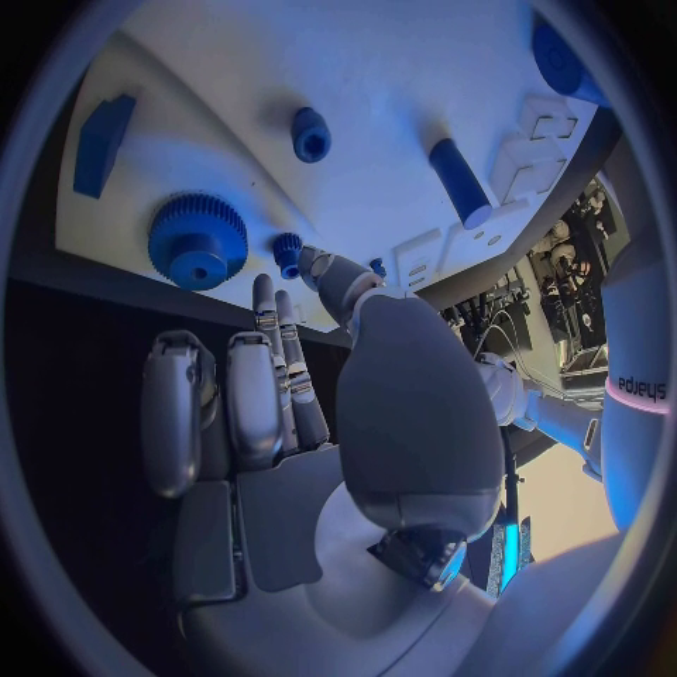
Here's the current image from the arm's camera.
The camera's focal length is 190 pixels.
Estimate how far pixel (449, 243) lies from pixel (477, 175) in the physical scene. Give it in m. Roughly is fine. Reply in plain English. Taking depth into account, pixel (477, 175) and pixel (449, 243) are 0.08 m apart.
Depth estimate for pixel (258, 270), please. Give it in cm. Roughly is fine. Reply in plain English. Pixel (258, 270) appears at a camera distance of 15 cm.
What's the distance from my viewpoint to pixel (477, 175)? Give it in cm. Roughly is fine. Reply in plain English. From the lens, pixel (477, 175) is about 10 cm away.
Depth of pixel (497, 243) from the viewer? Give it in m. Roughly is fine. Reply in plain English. The depth of pixel (497, 243) is 0.20 m.
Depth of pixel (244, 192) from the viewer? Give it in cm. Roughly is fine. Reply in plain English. In this image, the depth of pixel (244, 192) is roughly 8 cm.
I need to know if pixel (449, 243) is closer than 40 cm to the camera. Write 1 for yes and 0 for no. 1
